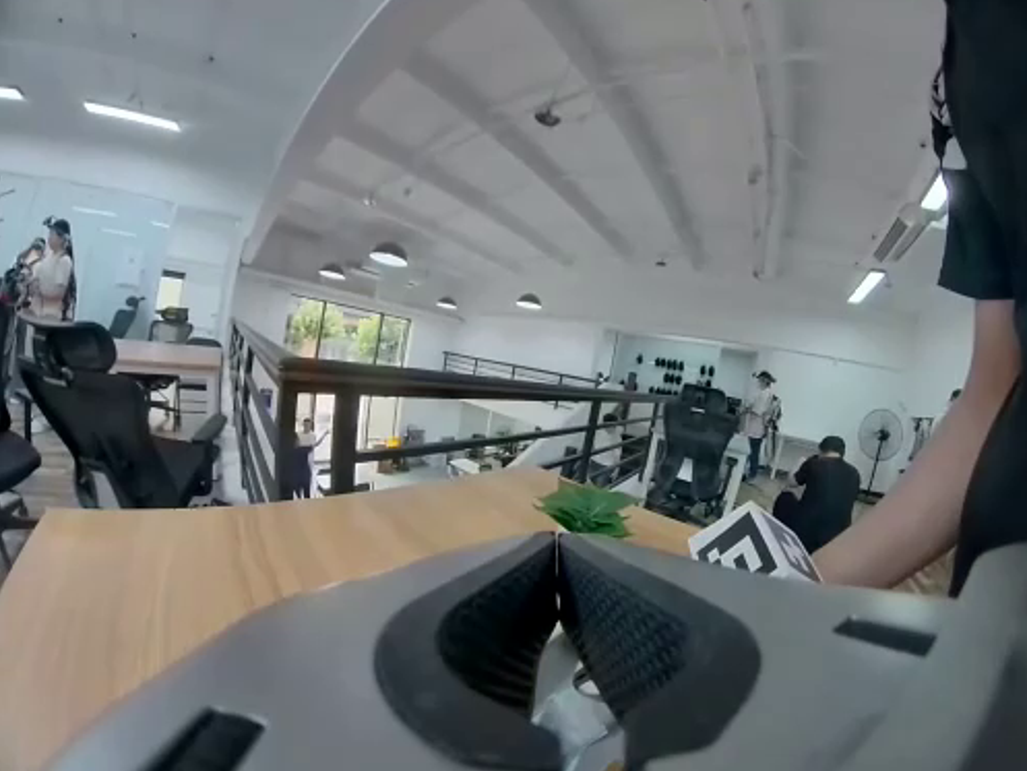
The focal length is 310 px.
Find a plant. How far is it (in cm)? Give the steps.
Position in the image: (583, 509)
Opposite edges: (541, 499), (628, 518)
Size in the image = sqrt((628 - 541)^2 + (518 - 499)^2) = 89 px
Actual size: about 14.8 cm
Distance from the camera = focal length * actual size / size in the image = 310 * 14.8 / 89 = 51.6 cm
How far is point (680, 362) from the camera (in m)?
6.13
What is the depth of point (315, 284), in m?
5.64
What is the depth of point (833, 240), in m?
3.34
